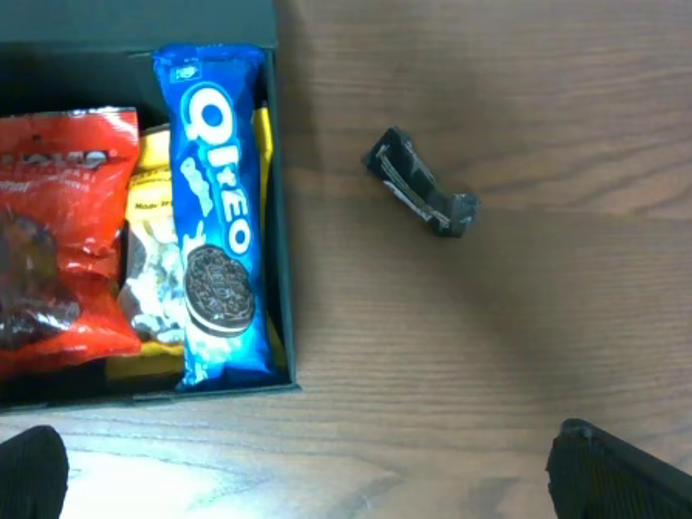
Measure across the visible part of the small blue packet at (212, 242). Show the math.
Physical span ≈ 17.2 cm
Edges: (208, 47), (216, 387)
Span in pixels = √((216 − 208)² + (387 − 47)²) = 340 px
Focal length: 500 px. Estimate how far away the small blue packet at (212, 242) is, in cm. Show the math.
Distance = focal length × physical span / span in pixels = 500 × 17.2 / 340 = 25.3 cm
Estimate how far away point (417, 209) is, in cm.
34.0
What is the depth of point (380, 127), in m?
0.355
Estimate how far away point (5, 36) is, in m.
0.255
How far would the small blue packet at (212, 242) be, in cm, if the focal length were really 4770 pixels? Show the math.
Distance = focal length × physical span / span in pixels = 4770 × 17.2 / 340 = 241.3 cm
